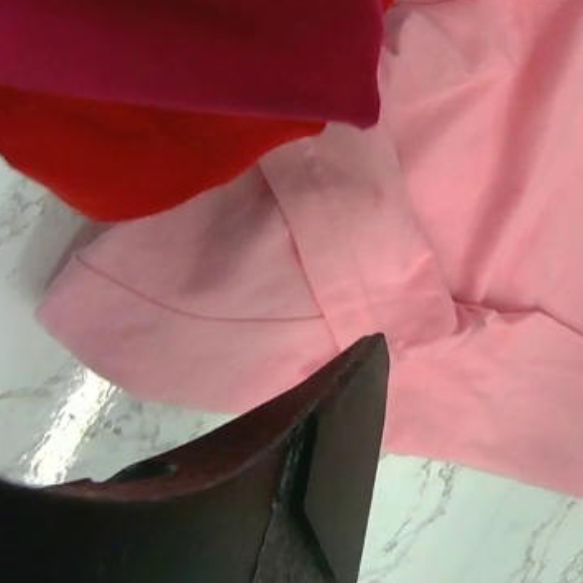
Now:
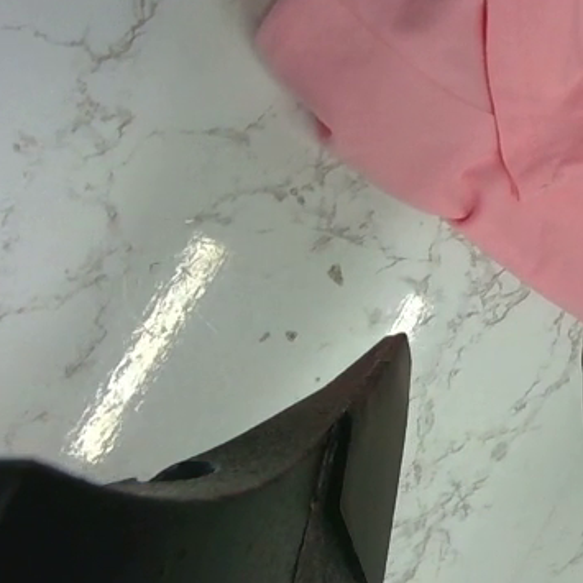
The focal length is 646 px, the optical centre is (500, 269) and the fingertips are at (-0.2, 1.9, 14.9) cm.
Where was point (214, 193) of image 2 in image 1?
[15, 449]
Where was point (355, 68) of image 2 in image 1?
[143, 335]
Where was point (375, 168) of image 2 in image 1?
[189, 401]
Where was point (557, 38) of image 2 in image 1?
[389, 236]
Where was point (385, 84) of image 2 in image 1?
[179, 343]
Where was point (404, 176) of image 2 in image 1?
[226, 395]
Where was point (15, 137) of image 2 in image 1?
out of view
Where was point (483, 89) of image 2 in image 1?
[308, 300]
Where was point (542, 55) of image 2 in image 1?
[374, 253]
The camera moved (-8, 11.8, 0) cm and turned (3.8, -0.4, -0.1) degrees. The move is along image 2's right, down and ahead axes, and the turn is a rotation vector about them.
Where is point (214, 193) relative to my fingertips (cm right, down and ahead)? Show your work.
In image 1: (15, 449)
Lens distortion: small
Without the rotation = (15, 449) rotated by (-3.8, 0.4, 0.1) degrees = (12, 494)
Disparity in y = 494 − 193 = 301 px
Pixels from centre = 494 − 269 = 225 px
Depth = (focal length × move down − pixels from centre × move ahead) ÷ disparity = (646 × 11.8 − 225 × 0) ÷ 301 = (7622.8 − 0) ÷ 301 = 7622.8 ÷ 301 = 25.3 cm
Right of the camera = (x − centre x) × depth ÷ focal length = (214 − 500) × 25.3 ÷ 646 = -11.2 cm
Down from the camera = (y − centre y) × depth ÷ focal length = (193 − 269) × 25.3 ÷ 646 = -3.0 cm
Offset = (right, down, depth) − fingertips = (-11.2, -3.0, 25.3) − (-0.2, 1.9, 14.9) = (-11.0, -4.9, 10.4) cm
If I closed now, would that point be between the fingertips? no
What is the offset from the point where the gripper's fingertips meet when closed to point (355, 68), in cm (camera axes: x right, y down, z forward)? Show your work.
In image 1: (143, 335)
Lens distortion: small
Without the rotation = (143, 335) rotated by (-3.8, 0.4, 0.1) degrees = (146, 378)
Disparity in y = 378 − 68 = 310 px
Pixels from centre = 378 − 269 = 109 px
Depth = (focal length × move down − pixels from centre × move ahead) ÷ disparity = (646 × 11.8 − 109 × 0) ÷ 310 = (7622.8 − 0) ÷ 310 = 7622.8 ÷ 310 = 24.6 cm
Right of the camera = (x − centre x) × depth ÷ focal length = (355 − 500) × 24.6 ÷ 646 = -5.5 cm
Down from the camera = (y − centre y) × depth ÷ focal length = (68 − 269) × 24.6 ÷ 646 = -7.7 cm
Offset = (right, down, depth) − fingertips = (-5.5, -7.7, 24.6) − (-0.2, 1.9, 14.9) = (-5.3, -9.6, 9.7) cm
If I closed now, would that point be between the fingertips? no
